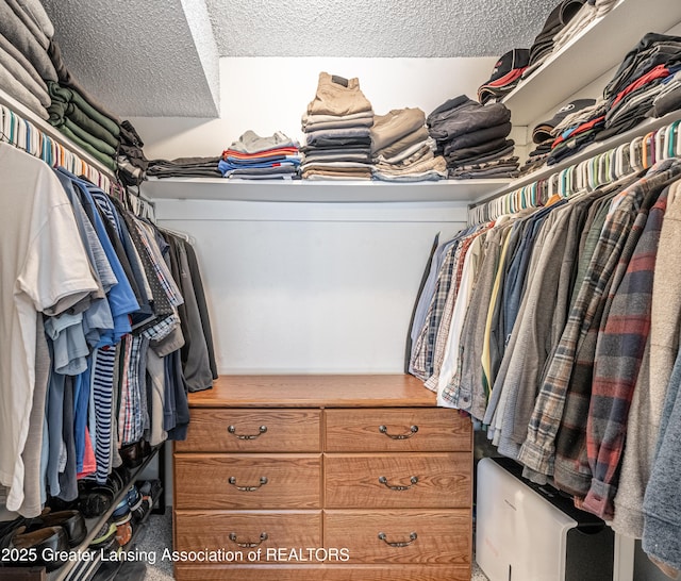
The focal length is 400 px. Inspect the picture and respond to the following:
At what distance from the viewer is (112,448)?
109cm

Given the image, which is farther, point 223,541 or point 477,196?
point 477,196

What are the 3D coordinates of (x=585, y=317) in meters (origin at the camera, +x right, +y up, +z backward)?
(0.55, -0.06, -0.89)

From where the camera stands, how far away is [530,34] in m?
1.85

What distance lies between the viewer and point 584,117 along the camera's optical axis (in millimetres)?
1257

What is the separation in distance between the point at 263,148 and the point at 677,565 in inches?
68.3

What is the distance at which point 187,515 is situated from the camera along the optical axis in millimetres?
1529

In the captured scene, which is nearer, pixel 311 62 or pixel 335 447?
pixel 335 447

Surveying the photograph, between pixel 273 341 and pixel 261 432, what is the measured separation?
0.61 metres

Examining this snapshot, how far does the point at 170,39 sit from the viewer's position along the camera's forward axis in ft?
4.71

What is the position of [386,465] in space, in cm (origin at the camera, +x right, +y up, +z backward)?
(18, -67, -153)

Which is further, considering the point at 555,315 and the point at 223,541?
the point at 223,541

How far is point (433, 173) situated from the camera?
1.74 meters

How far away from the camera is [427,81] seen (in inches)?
80.0

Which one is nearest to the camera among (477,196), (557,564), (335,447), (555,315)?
(555,315)

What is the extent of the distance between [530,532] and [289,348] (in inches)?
50.1

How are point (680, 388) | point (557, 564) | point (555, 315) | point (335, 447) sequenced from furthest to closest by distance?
1. point (335, 447)
2. point (557, 564)
3. point (555, 315)
4. point (680, 388)

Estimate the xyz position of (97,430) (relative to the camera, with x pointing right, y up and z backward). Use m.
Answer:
(-0.65, -0.37, -1.06)

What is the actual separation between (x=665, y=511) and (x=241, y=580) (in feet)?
4.84

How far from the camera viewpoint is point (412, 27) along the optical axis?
1.80 meters

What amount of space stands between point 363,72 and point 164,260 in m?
1.36

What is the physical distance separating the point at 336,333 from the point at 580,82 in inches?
59.9

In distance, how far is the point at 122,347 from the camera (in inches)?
46.2
